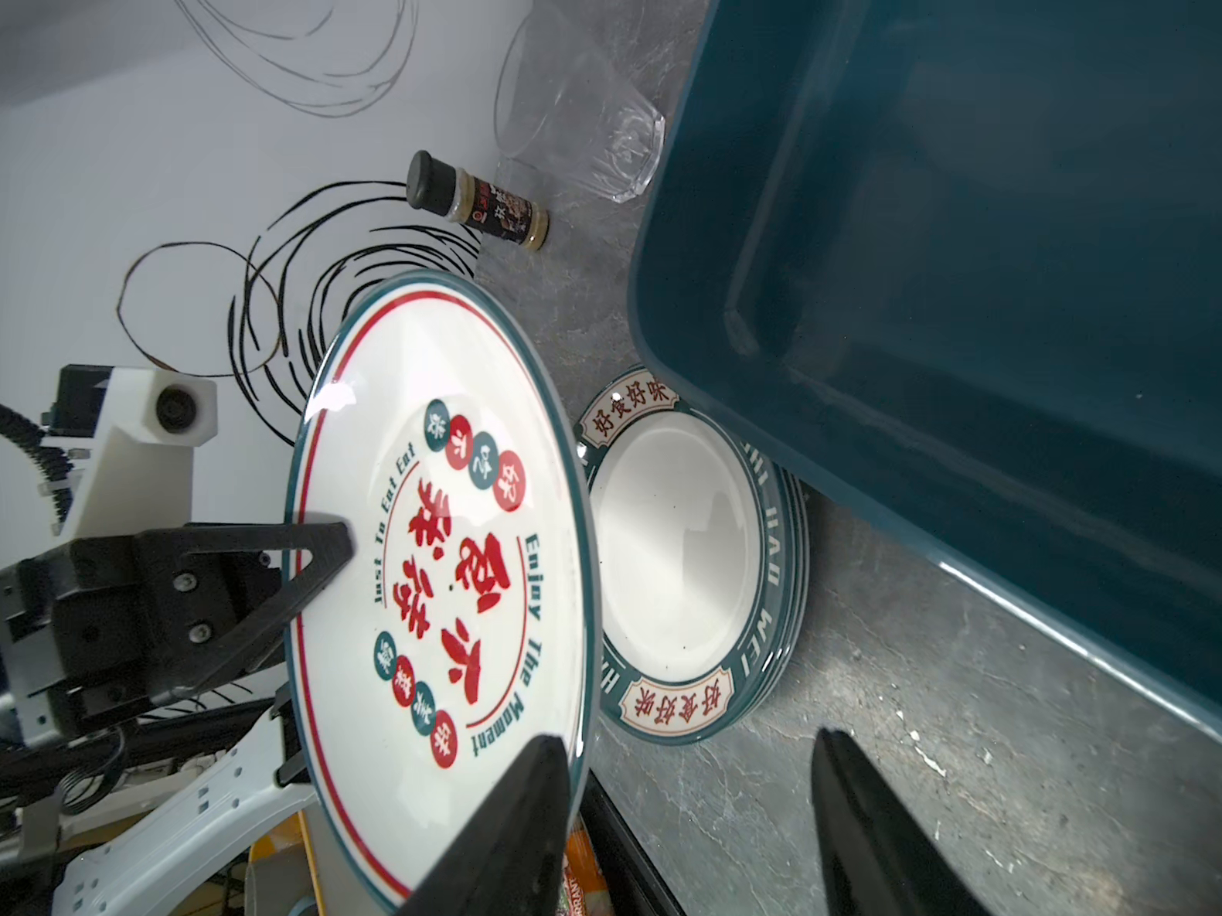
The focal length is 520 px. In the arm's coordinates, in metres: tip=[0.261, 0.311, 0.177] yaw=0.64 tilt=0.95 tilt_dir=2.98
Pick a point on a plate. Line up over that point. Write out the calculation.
Plate: pixel (443, 652)
Going straight down, the gripper lands at: (960, 638)
Error right in the picture ~ -0.131 m
Error up in the picture ~ -0.001 m
Picture right, in the arm's axes = (cos(yaw), sin(yaw)) = (cos(0.64), sin(0.64)) = (0.802, 0.597)
Picture up, in the arm's axes = (-sin(yaw), cos(yaw)) = (-0.597, 0.802)
Move = error right * picture right + error up * picture up = -0.131 * (0.802, 0.597) + (-0.001) * (-0.597, 0.802) = (-0.104, -0.079) m
New position = tip + move = (0.261, 0.311) + (-0.104, -0.079) = (0.157, 0.232) m
Distance to move = sqrt((-0.104)**2 + (-0.079)**2) = 0.131 m
Lined up already (within 0.02 m)? 0.131 >= 0.02, so no
